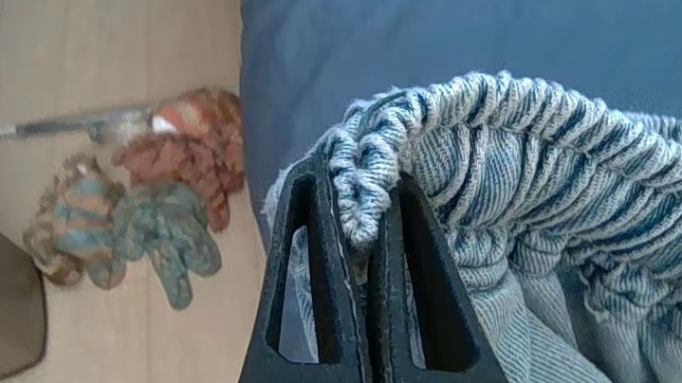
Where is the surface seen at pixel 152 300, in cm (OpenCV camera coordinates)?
(-31.9, 18.4, 101.1)

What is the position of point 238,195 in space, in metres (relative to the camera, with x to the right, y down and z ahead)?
(-0.187, 0.009, 1.100)

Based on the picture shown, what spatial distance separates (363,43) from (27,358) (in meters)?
0.761

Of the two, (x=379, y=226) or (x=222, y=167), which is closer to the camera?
(x=379, y=226)

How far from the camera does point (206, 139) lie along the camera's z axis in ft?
3.692

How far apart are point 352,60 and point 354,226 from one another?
1.470 feet

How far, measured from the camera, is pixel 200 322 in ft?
3.231

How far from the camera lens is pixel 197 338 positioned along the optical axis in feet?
3.194

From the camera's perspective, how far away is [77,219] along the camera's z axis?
3.373 feet

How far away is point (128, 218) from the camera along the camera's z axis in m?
1.043

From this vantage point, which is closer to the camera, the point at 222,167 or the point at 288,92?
the point at 288,92

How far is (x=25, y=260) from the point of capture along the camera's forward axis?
98.3 cm

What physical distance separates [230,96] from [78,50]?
385mm

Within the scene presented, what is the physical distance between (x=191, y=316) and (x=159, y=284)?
0.272 feet

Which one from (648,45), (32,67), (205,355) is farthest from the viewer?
(32,67)

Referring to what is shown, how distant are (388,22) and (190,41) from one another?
0.808 m

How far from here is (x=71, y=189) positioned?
3.485ft

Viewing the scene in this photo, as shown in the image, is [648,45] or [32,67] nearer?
[648,45]

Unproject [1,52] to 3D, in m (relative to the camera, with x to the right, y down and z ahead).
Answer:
(-0.740, -0.302, 1.283)

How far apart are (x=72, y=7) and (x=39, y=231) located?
56.4 centimetres

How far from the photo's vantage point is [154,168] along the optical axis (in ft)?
3.585

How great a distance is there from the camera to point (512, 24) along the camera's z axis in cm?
55.0

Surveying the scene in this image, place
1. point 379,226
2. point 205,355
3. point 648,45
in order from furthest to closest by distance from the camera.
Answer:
1. point 205,355
2. point 648,45
3. point 379,226
